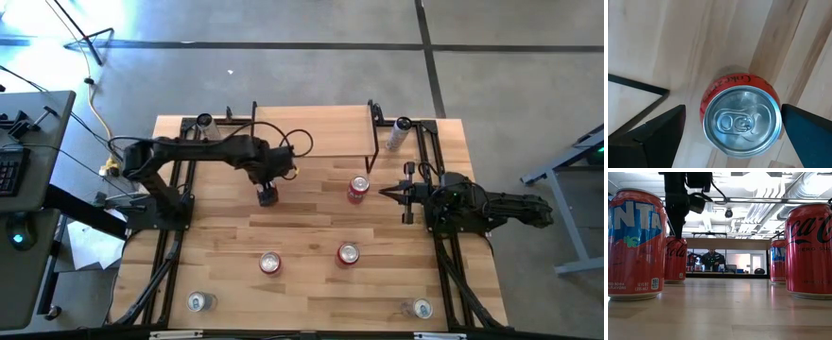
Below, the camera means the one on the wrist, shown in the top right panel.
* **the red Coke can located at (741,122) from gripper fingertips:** 11 mm.
